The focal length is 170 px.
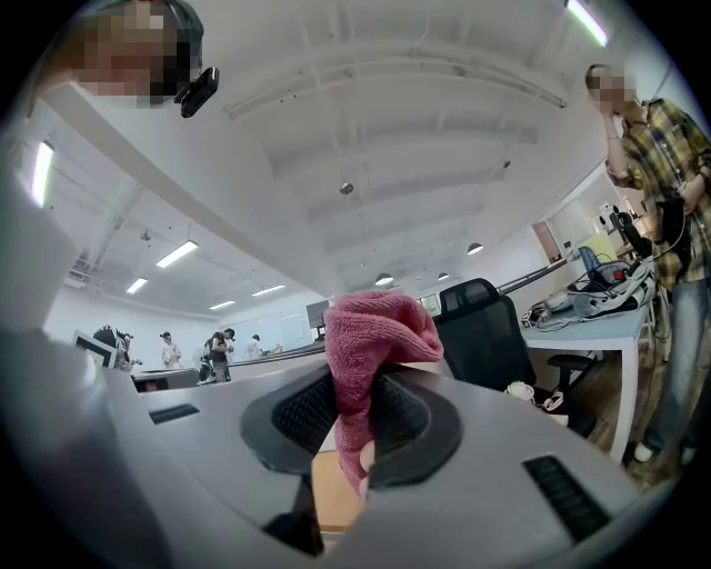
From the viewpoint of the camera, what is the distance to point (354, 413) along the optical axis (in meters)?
0.085

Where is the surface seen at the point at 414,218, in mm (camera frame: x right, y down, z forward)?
(1482, -1575, 4033)

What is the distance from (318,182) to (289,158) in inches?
25.68

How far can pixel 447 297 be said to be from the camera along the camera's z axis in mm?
818

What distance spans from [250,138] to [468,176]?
4155 millimetres

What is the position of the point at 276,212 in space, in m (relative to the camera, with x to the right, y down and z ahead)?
(-1.144, -0.948, 2.149)

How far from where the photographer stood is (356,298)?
90 mm

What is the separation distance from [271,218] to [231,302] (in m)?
4.656

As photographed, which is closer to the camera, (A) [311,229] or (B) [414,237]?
(A) [311,229]

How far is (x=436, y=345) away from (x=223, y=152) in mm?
2114

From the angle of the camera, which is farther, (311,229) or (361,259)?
(361,259)

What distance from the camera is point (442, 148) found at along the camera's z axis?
231.9cm

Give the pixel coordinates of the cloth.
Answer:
(366, 335)

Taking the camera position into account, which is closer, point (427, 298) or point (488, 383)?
point (488, 383)

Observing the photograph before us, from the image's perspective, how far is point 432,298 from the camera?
221.56 inches

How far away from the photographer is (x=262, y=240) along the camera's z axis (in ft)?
5.738

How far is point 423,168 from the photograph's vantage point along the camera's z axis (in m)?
2.718

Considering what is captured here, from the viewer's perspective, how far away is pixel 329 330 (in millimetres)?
86
